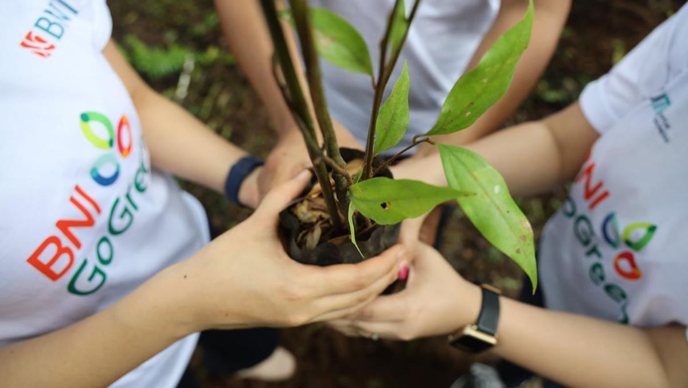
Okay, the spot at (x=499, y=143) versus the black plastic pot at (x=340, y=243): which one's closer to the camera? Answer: the black plastic pot at (x=340, y=243)
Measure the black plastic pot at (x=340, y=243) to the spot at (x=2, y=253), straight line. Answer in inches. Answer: 9.5 inches
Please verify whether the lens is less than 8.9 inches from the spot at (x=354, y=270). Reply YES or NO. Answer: NO
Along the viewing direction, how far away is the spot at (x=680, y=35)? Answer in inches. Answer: 18.6 inches
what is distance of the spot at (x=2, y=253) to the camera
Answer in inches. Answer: 15.5 inches
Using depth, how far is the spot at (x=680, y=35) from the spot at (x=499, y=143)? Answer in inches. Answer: 7.1 inches
